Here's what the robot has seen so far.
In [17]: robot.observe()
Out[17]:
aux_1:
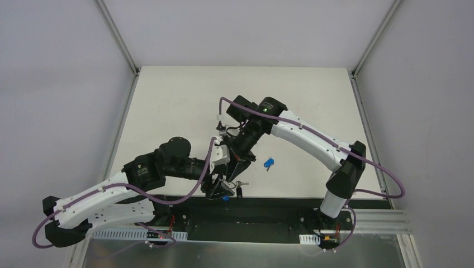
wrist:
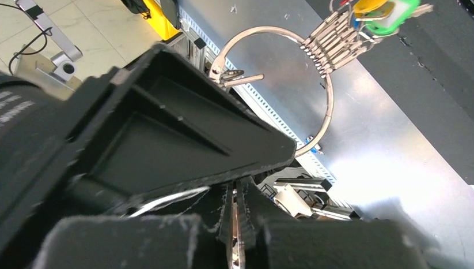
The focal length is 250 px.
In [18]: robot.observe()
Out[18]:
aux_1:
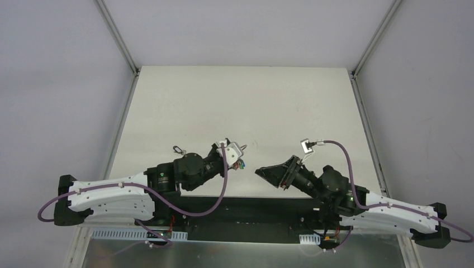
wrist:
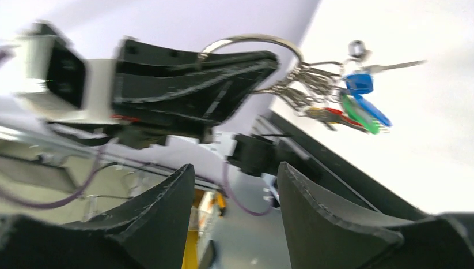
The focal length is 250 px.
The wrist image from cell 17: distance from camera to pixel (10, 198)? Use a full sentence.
From the lens, pixel (10, 198) is about 7 centimetres away.
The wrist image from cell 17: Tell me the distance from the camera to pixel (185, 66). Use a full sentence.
Along the camera's viewing axis, pixel (185, 66) is 11 centimetres out.
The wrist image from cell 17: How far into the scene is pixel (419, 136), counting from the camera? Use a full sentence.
The distance between the lens and pixel (419, 136) is 35 centimetres.
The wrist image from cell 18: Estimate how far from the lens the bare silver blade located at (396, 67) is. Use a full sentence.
The picture puts the bare silver blade located at (396, 67) at a depth of 39 centimetres.
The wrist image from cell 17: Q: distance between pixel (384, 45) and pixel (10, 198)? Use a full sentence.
The 3D distance between pixel (384, 45) and pixel (10, 198) comes to 36 centimetres.
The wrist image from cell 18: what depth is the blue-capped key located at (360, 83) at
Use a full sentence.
The blue-capped key located at (360, 83) is at a depth of 21 centimetres.
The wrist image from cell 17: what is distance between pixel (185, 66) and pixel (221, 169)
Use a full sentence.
The segment joining pixel (185, 66) and pixel (221, 169) has a length of 5 centimetres.
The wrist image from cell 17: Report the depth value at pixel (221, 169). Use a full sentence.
Seen from the camera, pixel (221, 169) lies at a depth of 11 centimetres.
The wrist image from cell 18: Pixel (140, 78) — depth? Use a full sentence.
Pixel (140, 78) is at a depth of 20 centimetres.
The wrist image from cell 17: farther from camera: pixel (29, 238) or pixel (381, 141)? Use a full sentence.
Of pixel (29, 238) and pixel (381, 141), the one with the larger depth is pixel (381, 141).
